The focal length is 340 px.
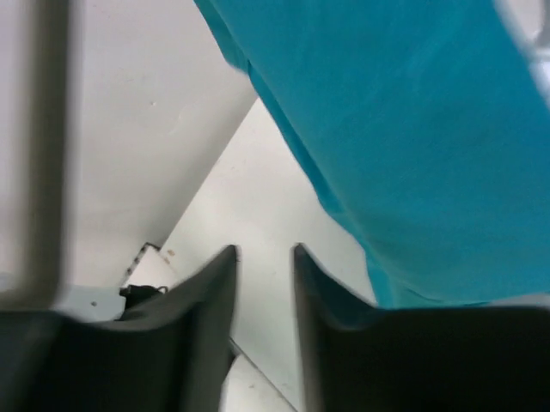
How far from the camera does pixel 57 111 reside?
23.98 inches

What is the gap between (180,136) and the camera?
75.9 centimetres

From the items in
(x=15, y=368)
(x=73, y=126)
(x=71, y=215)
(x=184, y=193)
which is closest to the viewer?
(x=15, y=368)

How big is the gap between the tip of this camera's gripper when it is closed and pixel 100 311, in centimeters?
35.7

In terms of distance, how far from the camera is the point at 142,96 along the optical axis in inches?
26.94

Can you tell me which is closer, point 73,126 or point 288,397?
point 288,397

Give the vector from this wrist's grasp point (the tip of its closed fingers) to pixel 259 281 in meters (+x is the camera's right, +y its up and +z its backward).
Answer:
(-0.022, -0.092, -0.372)

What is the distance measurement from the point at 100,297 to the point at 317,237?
297mm

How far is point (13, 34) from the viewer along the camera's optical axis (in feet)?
1.778

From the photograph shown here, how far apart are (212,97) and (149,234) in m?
0.351

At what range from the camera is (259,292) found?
0.509m

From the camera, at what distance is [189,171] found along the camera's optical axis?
79.9 cm

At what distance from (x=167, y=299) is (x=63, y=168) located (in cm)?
68.2

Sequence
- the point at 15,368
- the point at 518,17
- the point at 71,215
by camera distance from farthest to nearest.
the point at 71,215
the point at 518,17
the point at 15,368

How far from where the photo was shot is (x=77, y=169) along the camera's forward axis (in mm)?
661

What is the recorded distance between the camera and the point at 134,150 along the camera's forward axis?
2.331 feet

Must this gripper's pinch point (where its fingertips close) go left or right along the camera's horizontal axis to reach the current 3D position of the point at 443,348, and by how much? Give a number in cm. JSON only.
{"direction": "right", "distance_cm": 2.1}

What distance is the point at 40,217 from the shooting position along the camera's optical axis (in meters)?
0.653

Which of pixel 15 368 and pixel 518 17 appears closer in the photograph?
pixel 15 368

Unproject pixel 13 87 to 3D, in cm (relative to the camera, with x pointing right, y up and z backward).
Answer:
(-44.2, 20.2, -56.3)

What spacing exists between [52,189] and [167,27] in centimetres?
38.7

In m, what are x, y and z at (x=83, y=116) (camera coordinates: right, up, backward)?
(-0.365, 0.174, -0.636)

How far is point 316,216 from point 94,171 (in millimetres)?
468

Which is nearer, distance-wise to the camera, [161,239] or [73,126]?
[73,126]

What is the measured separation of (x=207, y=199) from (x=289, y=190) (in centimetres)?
22.6

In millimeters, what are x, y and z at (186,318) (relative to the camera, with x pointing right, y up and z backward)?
(-20, -24, -74)

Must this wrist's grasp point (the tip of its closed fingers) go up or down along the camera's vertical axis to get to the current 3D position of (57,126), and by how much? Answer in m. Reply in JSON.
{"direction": "up", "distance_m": 0.170}
